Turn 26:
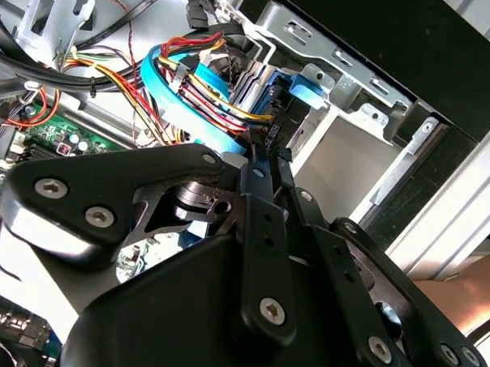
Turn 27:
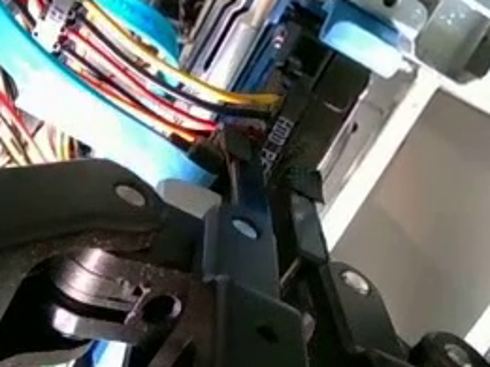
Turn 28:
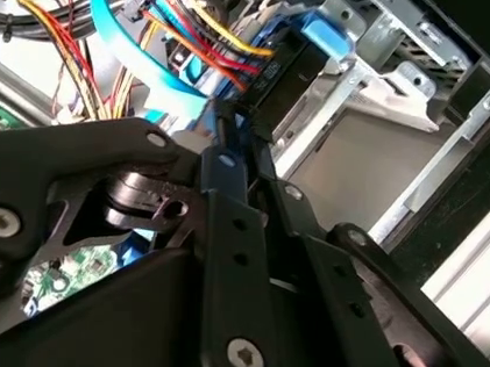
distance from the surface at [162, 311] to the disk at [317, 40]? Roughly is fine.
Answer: 4 in
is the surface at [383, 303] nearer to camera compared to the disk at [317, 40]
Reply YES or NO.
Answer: YES
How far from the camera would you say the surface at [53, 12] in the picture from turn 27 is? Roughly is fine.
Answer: 6 in
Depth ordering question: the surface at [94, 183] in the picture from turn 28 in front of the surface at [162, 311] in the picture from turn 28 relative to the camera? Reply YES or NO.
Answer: NO
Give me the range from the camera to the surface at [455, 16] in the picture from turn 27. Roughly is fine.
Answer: 6 in
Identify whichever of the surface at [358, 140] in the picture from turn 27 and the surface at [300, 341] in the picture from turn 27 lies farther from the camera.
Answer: the surface at [358, 140] in the picture from turn 27
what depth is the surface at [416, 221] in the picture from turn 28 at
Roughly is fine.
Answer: 7 in
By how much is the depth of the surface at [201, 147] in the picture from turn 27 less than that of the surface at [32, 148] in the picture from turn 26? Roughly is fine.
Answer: 5 in
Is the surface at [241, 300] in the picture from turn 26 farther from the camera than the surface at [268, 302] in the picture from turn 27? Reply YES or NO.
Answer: NO
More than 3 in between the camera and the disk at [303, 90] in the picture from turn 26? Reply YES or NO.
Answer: YES
